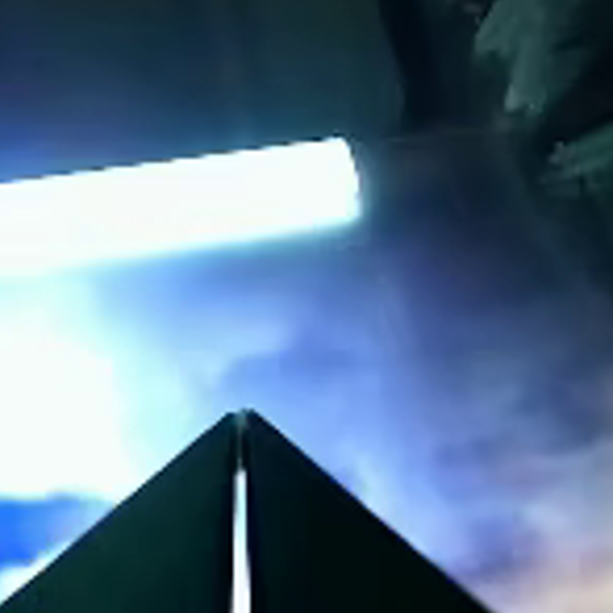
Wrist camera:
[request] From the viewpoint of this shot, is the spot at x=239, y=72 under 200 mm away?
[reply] No
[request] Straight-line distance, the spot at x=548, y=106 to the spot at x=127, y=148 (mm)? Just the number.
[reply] 280
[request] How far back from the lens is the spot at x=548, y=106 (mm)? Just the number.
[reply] 662
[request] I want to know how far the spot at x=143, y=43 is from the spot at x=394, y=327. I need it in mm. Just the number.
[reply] 220
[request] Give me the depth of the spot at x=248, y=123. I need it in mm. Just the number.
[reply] 585
